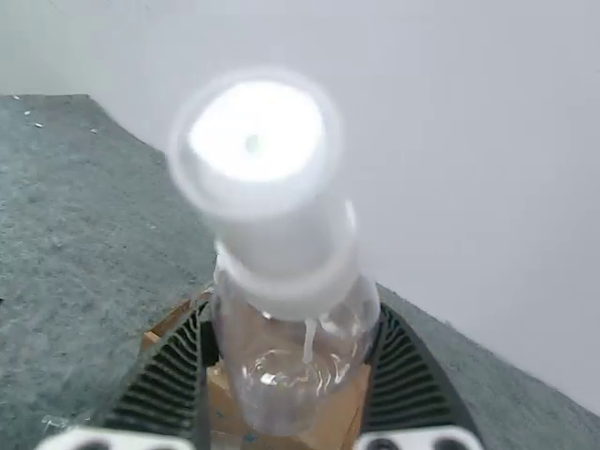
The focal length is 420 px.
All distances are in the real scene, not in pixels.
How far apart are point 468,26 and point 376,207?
228 millimetres

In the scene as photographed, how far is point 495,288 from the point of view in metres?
0.522

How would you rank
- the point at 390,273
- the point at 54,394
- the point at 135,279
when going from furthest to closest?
1. the point at 390,273
2. the point at 135,279
3. the point at 54,394

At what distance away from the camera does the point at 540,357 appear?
0.531 m

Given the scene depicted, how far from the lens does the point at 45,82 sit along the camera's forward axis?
2.480 feet

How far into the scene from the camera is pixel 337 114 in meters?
0.528

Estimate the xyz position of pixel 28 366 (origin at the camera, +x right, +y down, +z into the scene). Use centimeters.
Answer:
(-20.2, 10.1, 30.5)

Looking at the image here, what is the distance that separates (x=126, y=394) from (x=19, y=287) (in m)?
0.342

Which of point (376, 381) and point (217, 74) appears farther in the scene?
point (217, 74)

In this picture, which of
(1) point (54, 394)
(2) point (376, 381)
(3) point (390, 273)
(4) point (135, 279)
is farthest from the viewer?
(3) point (390, 273)

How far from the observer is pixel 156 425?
8.1 cm

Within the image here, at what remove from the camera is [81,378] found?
12.22 inches

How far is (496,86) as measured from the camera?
0.441 meters

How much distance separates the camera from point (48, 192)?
0.471 metres

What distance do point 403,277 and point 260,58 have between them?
0.347 m

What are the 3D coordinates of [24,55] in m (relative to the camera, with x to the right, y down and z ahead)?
(-0.510, -0.306, 0.757)

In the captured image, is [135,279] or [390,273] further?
[390,273]

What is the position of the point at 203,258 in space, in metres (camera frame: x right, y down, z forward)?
(-0.117, 0.036, 0.471)

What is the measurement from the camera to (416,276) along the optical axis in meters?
0.561

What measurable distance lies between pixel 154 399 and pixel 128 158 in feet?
1.846

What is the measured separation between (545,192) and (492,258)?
0.318 ft

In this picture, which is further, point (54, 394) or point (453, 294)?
point (453, 294)

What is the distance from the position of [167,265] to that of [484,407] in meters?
0.367
